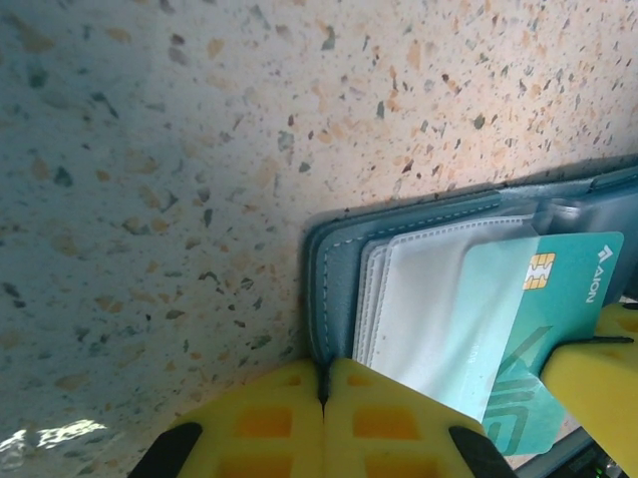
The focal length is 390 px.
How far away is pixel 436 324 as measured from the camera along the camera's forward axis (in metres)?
0.101

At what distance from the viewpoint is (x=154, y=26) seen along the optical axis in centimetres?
5.0

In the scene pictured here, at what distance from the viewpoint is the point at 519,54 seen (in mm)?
89

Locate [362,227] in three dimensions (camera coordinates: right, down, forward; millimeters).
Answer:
(9, -2, 81)

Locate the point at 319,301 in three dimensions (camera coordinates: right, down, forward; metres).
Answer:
(0.000, 0.013, 0.082)

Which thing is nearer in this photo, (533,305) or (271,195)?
(271,195)

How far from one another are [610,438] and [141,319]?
129 mm

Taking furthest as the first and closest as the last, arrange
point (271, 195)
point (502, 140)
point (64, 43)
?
1. point (502, 140)
2. point (271, 195)
3. point (64, 43)

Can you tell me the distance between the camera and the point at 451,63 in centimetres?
7.9

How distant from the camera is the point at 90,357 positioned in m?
0.063

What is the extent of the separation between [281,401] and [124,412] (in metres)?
0.029

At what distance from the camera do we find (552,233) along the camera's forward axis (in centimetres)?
11.6

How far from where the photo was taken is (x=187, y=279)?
6.7 centimetres

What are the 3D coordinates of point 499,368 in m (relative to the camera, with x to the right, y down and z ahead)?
(0.057, 0.041, 0.122)

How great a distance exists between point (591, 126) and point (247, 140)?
0.114m

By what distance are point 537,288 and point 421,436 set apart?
7.2 centimetres

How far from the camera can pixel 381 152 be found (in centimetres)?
7.9

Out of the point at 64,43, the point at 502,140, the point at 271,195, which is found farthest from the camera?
the point at 502,140

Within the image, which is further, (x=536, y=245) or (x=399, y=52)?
(x=536, y=245)

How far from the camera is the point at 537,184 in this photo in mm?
115

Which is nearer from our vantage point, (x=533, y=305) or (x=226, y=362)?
(x=226, y=362)

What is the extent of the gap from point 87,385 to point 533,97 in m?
0.116

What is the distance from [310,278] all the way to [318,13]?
0.048m
